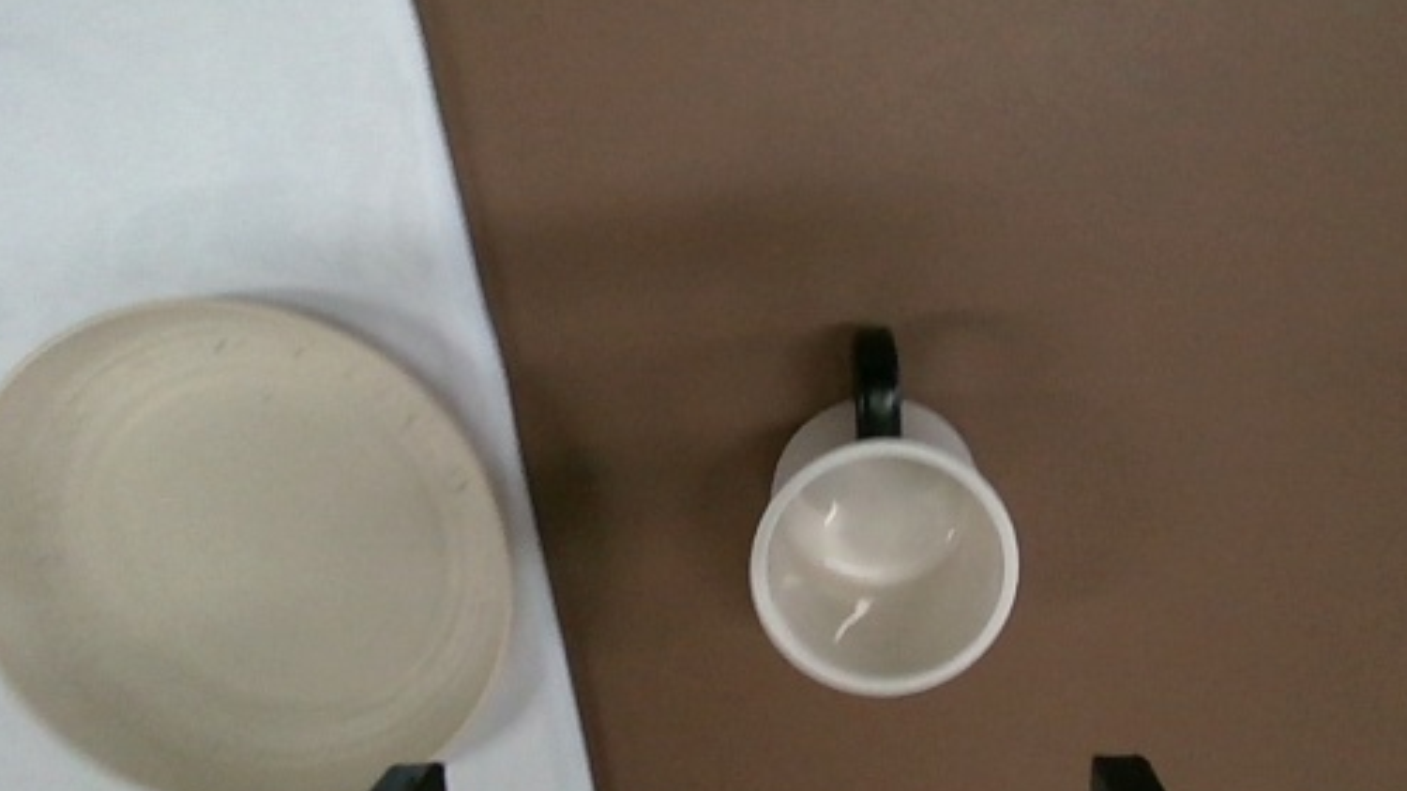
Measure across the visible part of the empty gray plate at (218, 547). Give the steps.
True size ~ 22.2 cm
Edges: (2, 677), (464, 431)
Size in the image = sqrt((464 - 2)**2 + (677 - 431)**2) = 523 px
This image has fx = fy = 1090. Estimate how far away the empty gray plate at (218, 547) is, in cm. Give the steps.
Distance = focal length * true size / size in the image = 1090 * 22.2 / 523 = 46.3 cm
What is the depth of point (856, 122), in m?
0.432
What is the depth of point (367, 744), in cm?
47.4
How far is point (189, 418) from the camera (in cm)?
44.8
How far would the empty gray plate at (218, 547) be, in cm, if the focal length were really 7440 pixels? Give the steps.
Distance = focal length * true size / size in the image = 7440 * 22.2 / 523 = 315.8 cm
